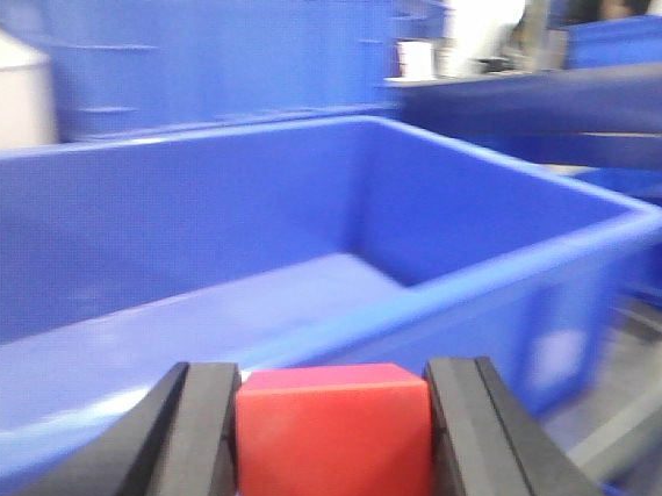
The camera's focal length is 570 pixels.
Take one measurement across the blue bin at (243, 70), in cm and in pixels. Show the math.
Real size ≈ 39.5 cm
Edges: (54, 70), (387, 70)
Apparent size = 387 − 54 = 333 px
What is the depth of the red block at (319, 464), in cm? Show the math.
Real size ≈ 3.3 cm
Edges: (238, 469), (429, 459)
Apparent size = √((429 − 238)² + (469 − 459)²) = 191 px
Depth = focal length × real size / apparent size = 570 × 3.3 / 191 = 9.8 cm
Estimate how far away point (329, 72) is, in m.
0.691
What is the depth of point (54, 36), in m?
0.533
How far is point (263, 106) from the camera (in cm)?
64.7
